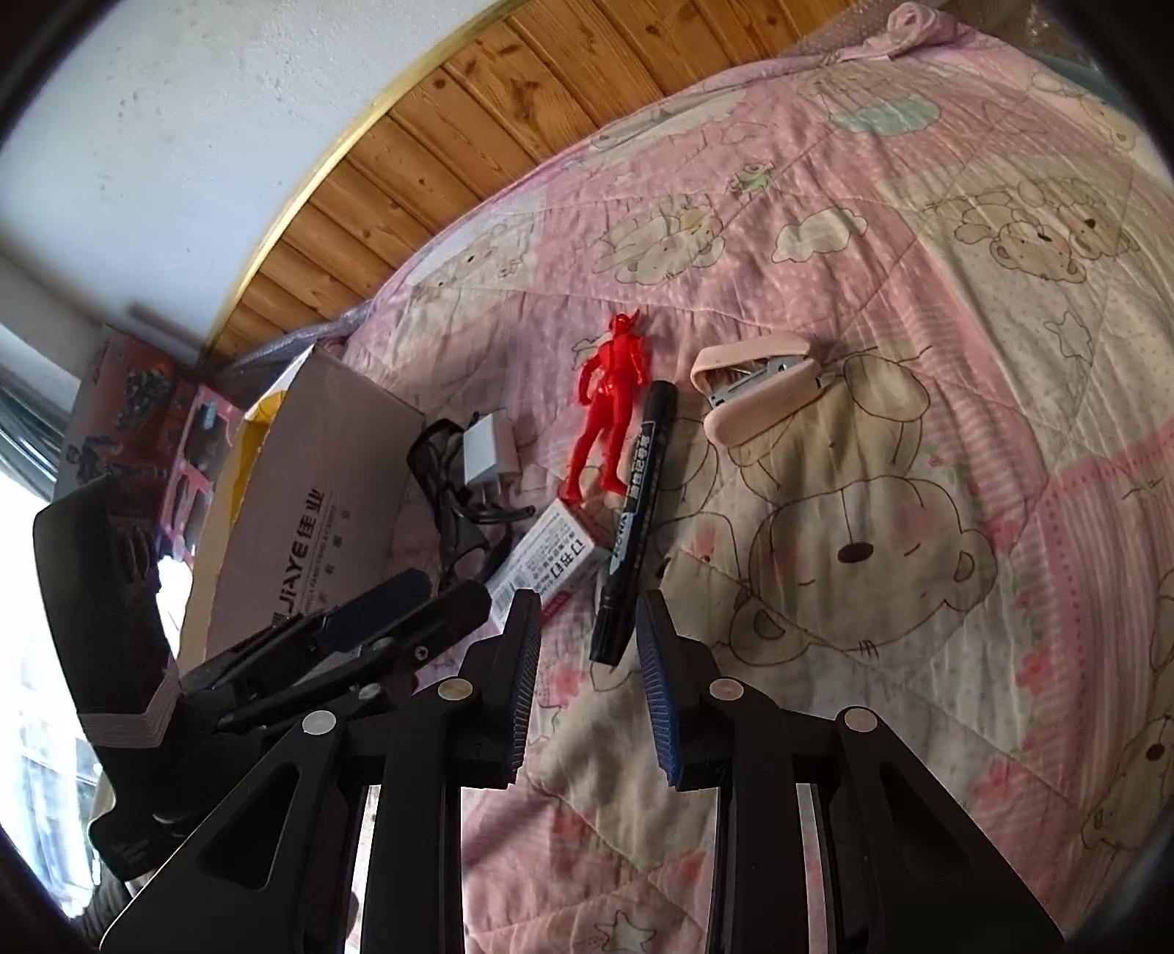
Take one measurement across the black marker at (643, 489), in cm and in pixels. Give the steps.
Actual span ≈ 13.3 cm
Edges: (604, 663), (668, 382)
Span in pixels = sqrt((668 - 604)^2 + (663 - 382)^2) = 288 px
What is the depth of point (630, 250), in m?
0.303
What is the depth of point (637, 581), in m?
0.193
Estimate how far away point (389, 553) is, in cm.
32.5
